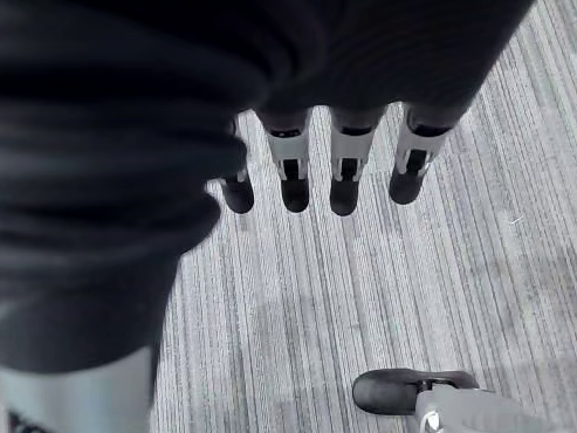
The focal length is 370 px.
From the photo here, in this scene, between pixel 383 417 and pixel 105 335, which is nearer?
pixel 105 335

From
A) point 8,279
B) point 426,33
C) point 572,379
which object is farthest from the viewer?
point 572,379

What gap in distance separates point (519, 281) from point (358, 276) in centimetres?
25.3

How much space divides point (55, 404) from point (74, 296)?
0.032 m

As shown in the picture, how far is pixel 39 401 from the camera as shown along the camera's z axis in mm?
83

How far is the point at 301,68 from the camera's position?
9.2cm

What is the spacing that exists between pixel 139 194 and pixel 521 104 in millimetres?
756

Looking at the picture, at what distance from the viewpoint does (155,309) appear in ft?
0.295

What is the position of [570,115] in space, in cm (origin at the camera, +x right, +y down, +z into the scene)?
(48.4, -17.2, 64.4)

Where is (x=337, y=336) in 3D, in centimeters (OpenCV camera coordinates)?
(8.3, 19.9, 59.4)

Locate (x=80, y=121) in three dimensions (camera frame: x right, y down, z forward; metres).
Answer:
(-0.035, -0.016, 0.065)

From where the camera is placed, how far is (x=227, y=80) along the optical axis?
7.7 centimetres

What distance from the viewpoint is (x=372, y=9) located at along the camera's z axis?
0.083m

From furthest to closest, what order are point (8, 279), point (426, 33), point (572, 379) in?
point (572, 379), point (426, 33), point (8, 279)

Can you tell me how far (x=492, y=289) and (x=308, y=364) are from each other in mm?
322

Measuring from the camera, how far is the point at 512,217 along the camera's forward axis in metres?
0.608

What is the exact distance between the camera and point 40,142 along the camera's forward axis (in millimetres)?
64

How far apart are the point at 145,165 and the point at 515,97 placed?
0.759 metres

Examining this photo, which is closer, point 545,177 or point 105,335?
point 105,335

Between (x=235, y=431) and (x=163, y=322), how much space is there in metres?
0.568

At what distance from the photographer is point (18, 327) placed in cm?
7.5

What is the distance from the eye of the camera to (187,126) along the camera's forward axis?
2.98 inches

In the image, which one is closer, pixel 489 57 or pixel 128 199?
pixel 128 199
